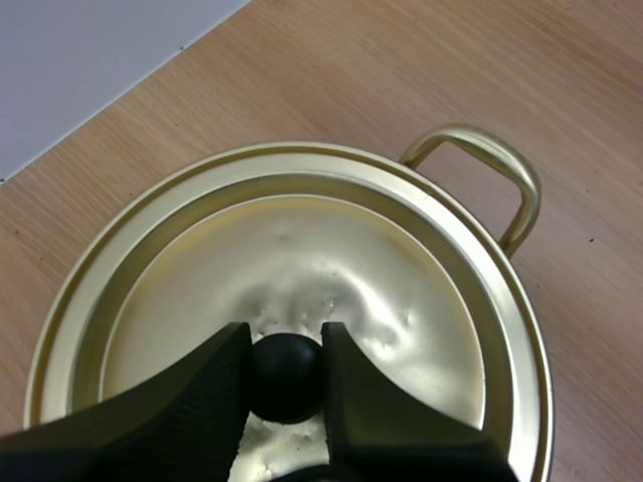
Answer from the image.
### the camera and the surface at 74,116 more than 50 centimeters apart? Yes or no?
no

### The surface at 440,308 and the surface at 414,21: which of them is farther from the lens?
The surface at 414,21, it's more distant.

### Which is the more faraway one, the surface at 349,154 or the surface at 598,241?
The surface at 598,241 is deeper.

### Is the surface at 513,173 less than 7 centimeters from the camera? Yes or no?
no

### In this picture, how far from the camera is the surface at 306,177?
Maybe 14.9 centimeters.

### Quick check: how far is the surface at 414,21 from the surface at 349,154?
Around 16.9 centimeters, point to point.

